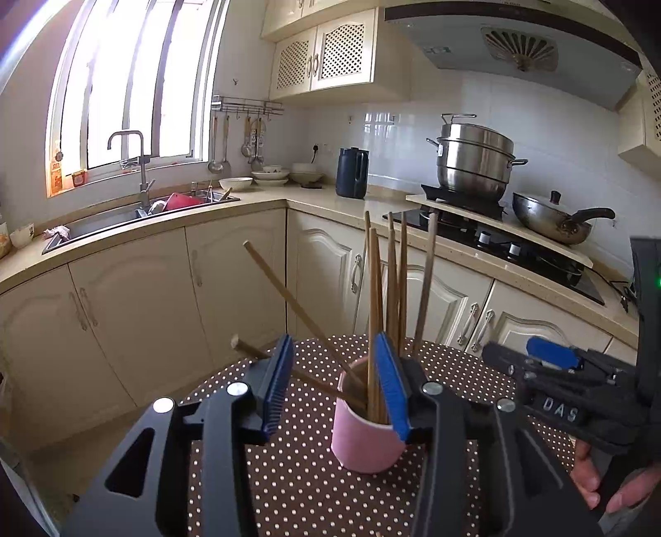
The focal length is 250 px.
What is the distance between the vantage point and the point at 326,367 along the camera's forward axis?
0.36 metres

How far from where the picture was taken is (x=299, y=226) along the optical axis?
1.01 meters

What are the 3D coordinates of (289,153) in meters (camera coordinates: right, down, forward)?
(-0.287, -0.822, 1.544)

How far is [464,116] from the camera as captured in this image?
2.340 feet

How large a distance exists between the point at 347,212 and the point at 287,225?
324mm

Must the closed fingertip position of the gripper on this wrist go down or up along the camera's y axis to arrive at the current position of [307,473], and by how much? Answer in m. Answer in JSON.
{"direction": "down", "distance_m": 0.173}

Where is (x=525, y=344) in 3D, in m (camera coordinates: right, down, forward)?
(0.525, 0.186, 0.529)

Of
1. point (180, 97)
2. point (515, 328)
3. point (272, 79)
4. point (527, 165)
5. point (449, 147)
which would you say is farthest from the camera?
point (272, 79)

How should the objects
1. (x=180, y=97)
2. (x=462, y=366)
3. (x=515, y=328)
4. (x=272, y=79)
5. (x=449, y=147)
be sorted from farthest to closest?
(x=272, y=79) → (x=180, y=97) → (x=449, y=147) → (x=515, y=328) → (x=462, y=366)

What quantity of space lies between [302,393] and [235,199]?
85.0 centimetres

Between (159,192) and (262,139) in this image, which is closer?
(159,192)

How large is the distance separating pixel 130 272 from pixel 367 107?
4.646 ft

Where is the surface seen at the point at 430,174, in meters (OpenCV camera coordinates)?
(0.493, -0.514, 1.148)

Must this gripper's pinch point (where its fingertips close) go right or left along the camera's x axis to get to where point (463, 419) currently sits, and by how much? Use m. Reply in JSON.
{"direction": "right", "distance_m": 0.041}

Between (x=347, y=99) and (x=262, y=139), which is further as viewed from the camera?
(x=262, y=139)

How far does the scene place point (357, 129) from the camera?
1.33 m

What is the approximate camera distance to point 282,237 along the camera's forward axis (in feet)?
3.51

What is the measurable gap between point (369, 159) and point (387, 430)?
1443 mm

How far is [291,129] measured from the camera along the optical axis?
1.47 m

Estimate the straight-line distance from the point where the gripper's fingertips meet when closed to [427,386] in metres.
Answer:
0.06

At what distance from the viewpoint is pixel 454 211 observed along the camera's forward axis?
2.317 feet

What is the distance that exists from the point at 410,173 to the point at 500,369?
1.27 metres

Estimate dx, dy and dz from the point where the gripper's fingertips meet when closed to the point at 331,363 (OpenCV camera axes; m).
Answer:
(-0.002, 0.095, 0.231)

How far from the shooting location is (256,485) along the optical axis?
18.5 cm

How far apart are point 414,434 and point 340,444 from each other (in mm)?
184

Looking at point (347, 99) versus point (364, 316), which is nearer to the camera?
point (364, 316)

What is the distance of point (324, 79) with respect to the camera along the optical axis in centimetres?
98.9
